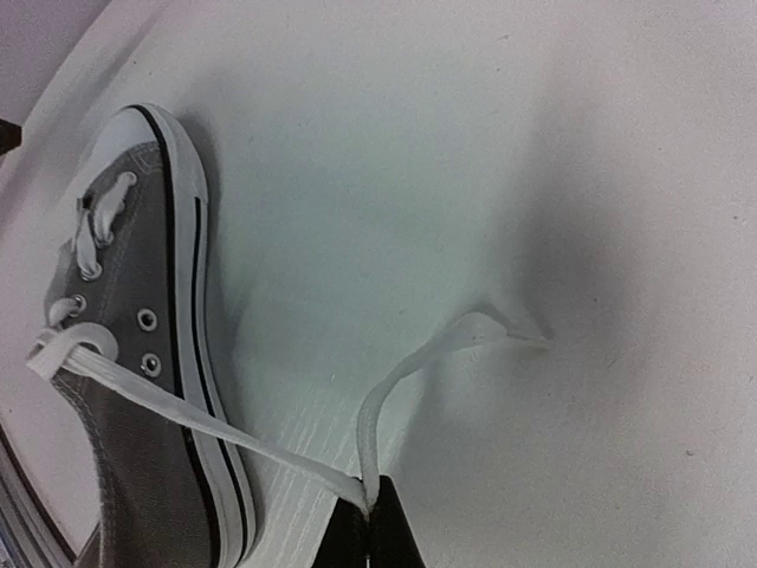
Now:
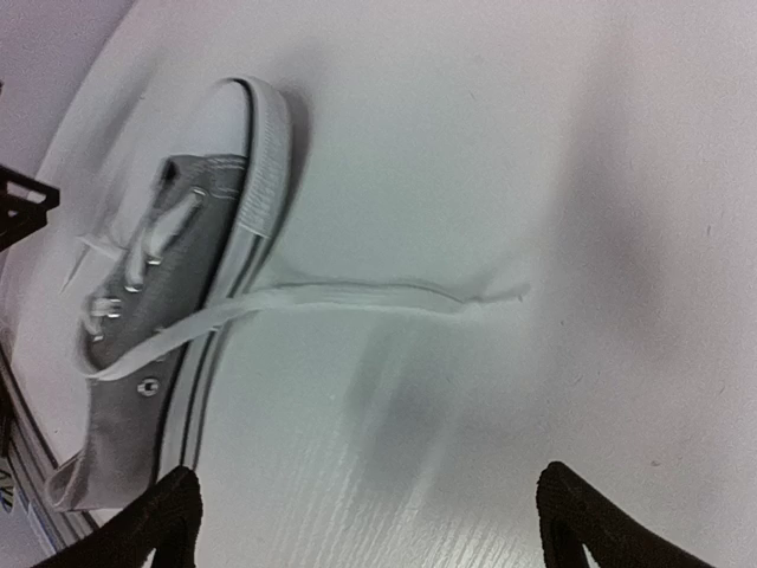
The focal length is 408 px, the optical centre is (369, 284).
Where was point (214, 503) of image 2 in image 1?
hidden
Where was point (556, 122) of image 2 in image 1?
[586, 101]
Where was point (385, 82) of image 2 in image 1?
[405, 50]
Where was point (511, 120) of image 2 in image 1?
[540, 95]
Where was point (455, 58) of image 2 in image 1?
[481, 33]
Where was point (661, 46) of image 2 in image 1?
[686, 44]
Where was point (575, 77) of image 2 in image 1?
[604, 62]
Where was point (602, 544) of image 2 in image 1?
on the gripper
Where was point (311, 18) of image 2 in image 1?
out of view
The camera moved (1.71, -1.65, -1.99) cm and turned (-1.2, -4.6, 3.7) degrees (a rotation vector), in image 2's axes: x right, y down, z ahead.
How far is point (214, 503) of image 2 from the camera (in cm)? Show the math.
In image 1: hidden, so can't triangulate
Estimated depth: about 18.6 cm
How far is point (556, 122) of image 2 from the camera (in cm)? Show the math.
In image 1: (586, 101)
Lens distortion: too large to triangulate
Estimated depth: about 15.6 cm
